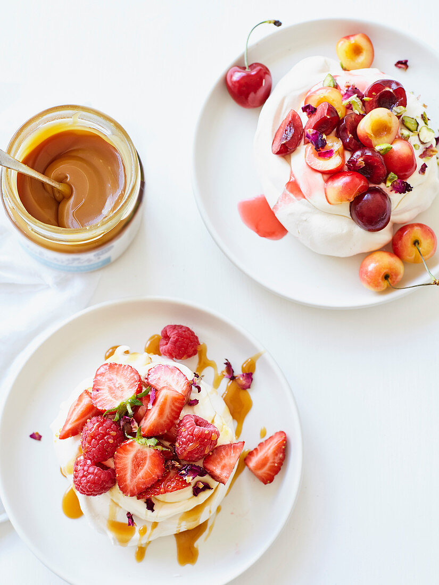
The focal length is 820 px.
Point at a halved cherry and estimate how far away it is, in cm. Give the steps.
Location: (288, 134)
Opposite edges: (279, 154), (297, 112)
Span in pixels = sqrt((297 - 279)^2 + (154 - 112)^2) = 46 px
Actual span: about 2.6 cm
Distance = focal length * actual span / span in pixels = 820 * 2.6 / 46 = 46.3 cm
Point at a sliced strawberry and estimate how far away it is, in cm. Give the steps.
Location: (137, 467)
Opposite edges: (127, 495), (145, 445)
Span in pixels = sqrt((145 - 127)^2 + (495 - 445)^2) = 53 px
Actual span: about 2.7 cm
Distance = focal length * actual span / span in pixels = 820 * 2.7 / 53 = 41.8 cm
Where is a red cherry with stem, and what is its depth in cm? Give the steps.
Location: (250, 79)
Opposite edges: (243, 107), (264, 21)
Span in pixels = sqrt((264 - 243)^2 + (107 - 21)^2) = 89 px
Actual span: about 5.3 cm
Distance = focal length * actual span / span in pixels = 820 * 5.3 / 89 = 48.8 cm
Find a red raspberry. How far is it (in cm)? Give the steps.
Location: (195, 438)
Opposite edges: (186, 460), (203, 418)
Span in pixels = sqrt((203 - 186)^2 + (460 - 418)^2) = 45 px
Actual span: about 2.4 cm
Distance = focal length * actual span / span in pixels = 820 * 2.4 / 45 = 43.7 cm
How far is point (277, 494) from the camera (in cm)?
46.6
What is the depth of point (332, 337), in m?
0.498
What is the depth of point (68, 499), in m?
0.464
